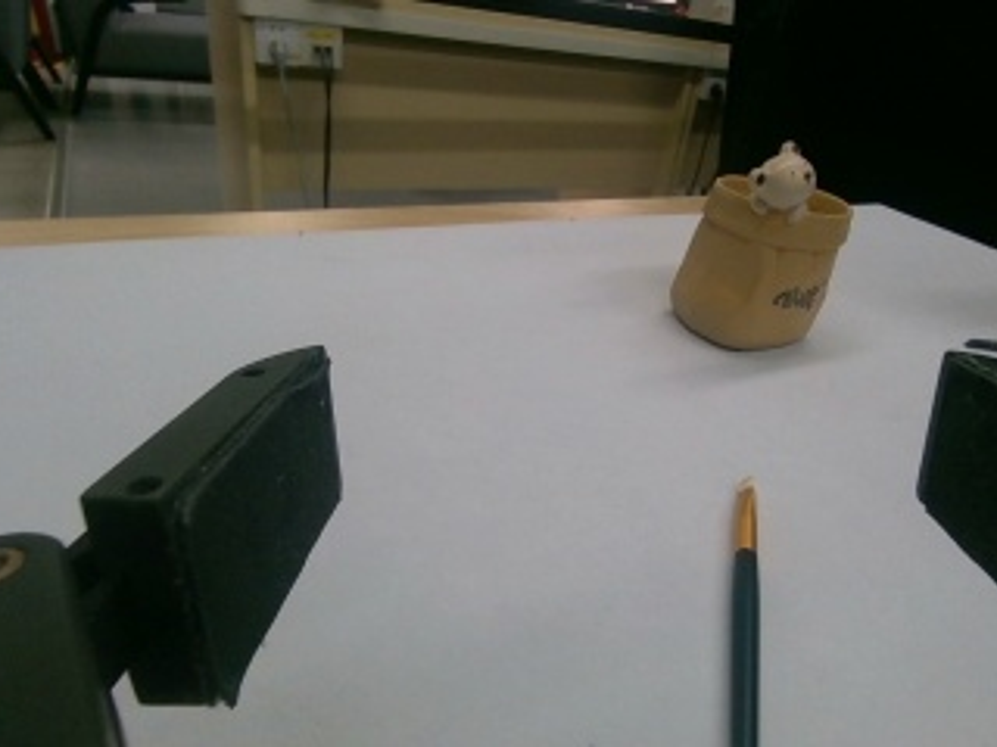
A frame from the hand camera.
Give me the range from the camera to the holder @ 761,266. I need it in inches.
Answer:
13.4
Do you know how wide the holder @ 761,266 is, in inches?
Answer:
2.9
